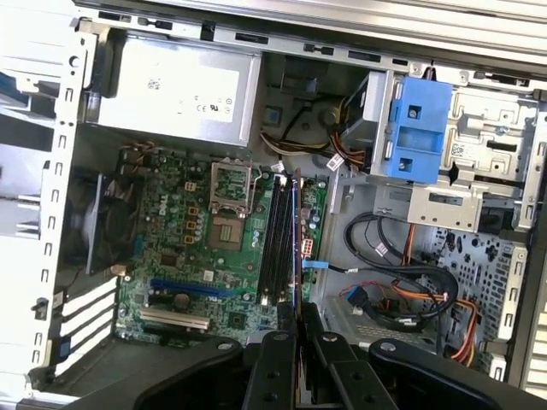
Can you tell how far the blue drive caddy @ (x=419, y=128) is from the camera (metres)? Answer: 0.272 m
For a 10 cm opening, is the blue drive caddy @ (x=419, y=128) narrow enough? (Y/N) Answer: Y
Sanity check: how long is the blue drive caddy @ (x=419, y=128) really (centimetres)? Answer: 8.1 cm
